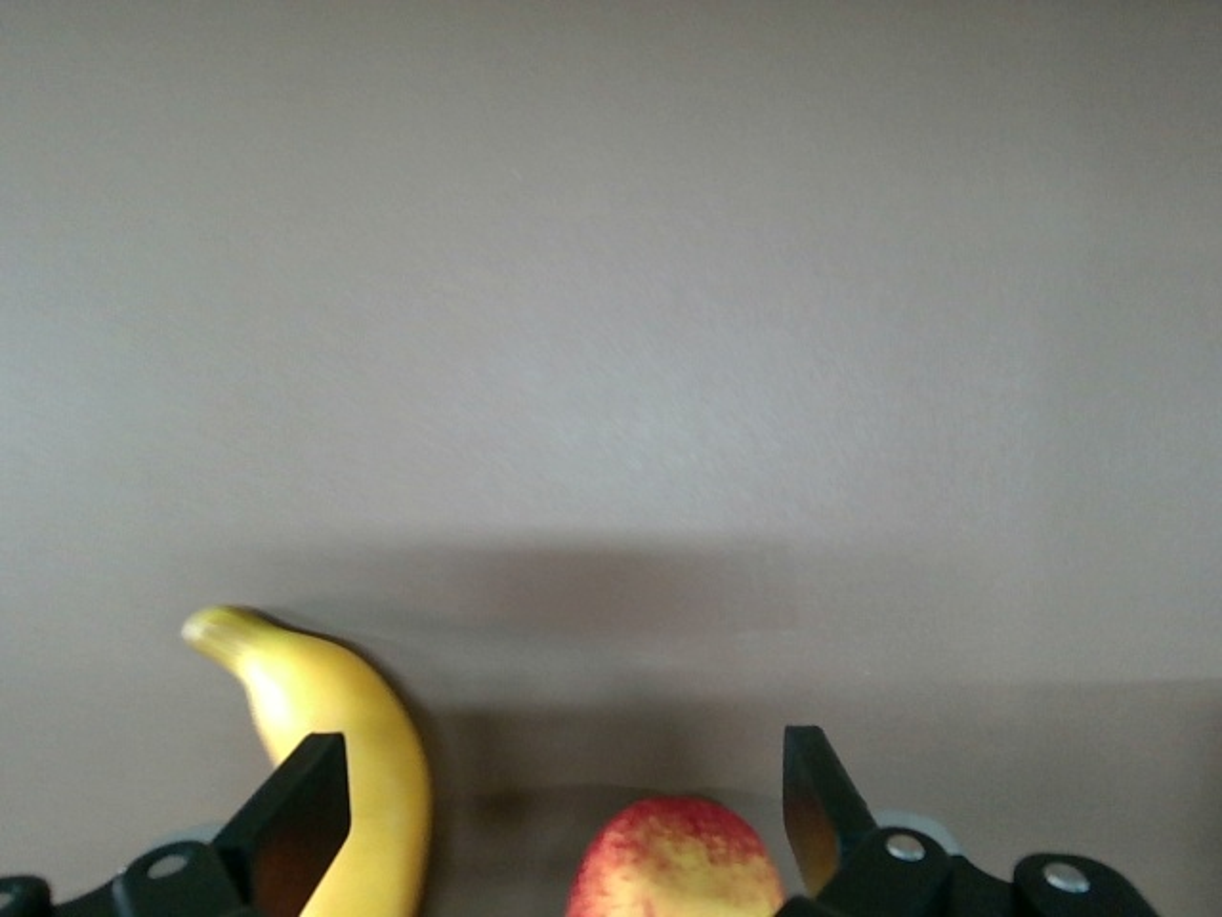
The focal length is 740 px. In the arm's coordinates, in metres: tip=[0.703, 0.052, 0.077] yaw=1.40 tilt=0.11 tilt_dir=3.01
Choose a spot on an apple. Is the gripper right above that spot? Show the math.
Apple: at (676, 854)
Where the gripper would land: (588, 655)
Gap right in the image ≈ 0.027 m
Gap up in the image ≈ -0.048 m
Image right, in the arm's axes = (cos(yaw), sin(yaw)) = (cos(1.40), sin(1.40)) = (0.170, 0.985)
Image up, in the arm's axes = (-sin(yaw), cos(yaw)) = (-0.985, 0.170)
Move = gap right · image right + gap up · image up = 0.027 · (0.170, 0.985) + (-0.048) · (-0.985, 0.170) = (0.052, 0.018) m
Target = tip + move = (0.703, 0.052) + (0.052, 0.018) = (0.755, 0.070) m
Distance to move = √(0.052² + 0.018²) = 0.055 m
Lined up (within 0.02 m)? 0.055 ≥ 0.02, so no
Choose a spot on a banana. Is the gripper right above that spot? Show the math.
Banana: at (308, 686)
Where the gripper would land: (588, 655)
Gap right in the image ≈ -0.087 m
Gap up in the image ≈ -0.004 m
Image right, in the arm's axes = (cos(yaw), sin(yaw)) = (cos(1.40), sin(1.40)) = (0.170, 0.985)
Image up, in the arm's axes = (-sin(yaw), cos(yaw)) = (-0.985, 0.170)
Move = gap right · image right + gap up · image up = -0.087 · (0.170, 0.985) + (-0.004) · (-0.985, 0.170) = (-0.011, -0.086) m
Target = tip + move = (0.703, 0.052) + (-0.011, -0.086) = (0.692, -0.034) m
Distance to move = √((-0.011)² + (-0.086)²) = 0.087 m
Lined up (within 0.02 m)? 0.087 ≥ 0.02, so no
